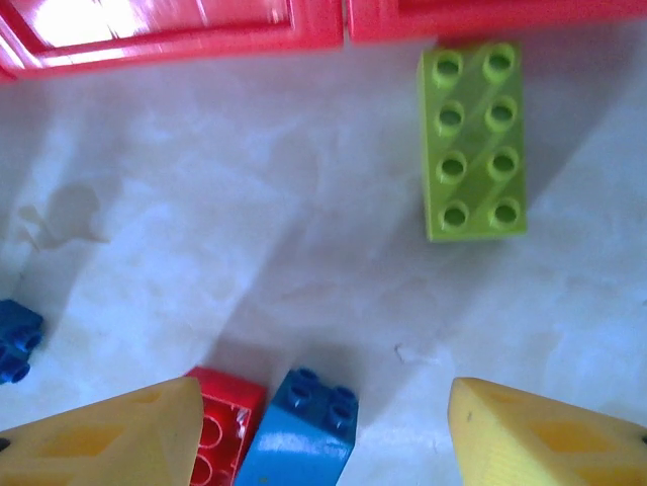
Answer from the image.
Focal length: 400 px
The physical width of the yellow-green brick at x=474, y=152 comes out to 32 mm.
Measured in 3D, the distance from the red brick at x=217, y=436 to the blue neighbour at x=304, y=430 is 39 mm.
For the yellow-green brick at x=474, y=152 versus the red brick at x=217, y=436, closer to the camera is the yellow-green brick.
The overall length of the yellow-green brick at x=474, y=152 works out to 62 mm.
